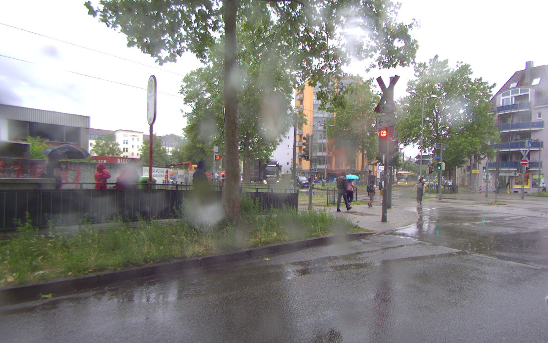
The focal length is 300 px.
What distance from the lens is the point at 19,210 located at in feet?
18.3

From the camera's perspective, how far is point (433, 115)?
3942 centimetres

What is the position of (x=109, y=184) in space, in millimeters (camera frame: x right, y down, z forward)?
(-4317, 329, 7823)

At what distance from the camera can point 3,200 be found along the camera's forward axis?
5.41 metres

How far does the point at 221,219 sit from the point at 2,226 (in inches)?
159

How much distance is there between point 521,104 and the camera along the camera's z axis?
146ft

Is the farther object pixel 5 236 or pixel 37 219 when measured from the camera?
pixel 37 219

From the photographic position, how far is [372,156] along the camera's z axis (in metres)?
10.8

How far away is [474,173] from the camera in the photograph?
52373 mm

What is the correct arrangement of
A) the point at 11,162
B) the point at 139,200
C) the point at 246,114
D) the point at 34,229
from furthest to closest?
the point at 246,114, the point at 11,162, the point at 139,200, the point at 34,229

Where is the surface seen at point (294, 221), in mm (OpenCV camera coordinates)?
(544, 1297, 8091)

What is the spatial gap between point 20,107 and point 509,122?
57491 mm

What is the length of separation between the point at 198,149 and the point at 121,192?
4991 centimetres

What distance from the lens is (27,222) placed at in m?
5.65

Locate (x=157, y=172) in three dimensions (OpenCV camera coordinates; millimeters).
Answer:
(-8780, 99, 22536)

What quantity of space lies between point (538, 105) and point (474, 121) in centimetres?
1762

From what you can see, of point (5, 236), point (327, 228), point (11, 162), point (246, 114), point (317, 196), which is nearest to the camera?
point (5, 236)

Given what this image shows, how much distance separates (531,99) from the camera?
44289mm

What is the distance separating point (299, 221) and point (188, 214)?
3.32 meters

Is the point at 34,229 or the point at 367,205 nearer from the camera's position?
the point at 34,229

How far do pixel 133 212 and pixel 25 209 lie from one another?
198 centimetres

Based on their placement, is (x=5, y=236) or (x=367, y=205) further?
(x=367, y=205)

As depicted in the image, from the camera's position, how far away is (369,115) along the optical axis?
1101 centimetres
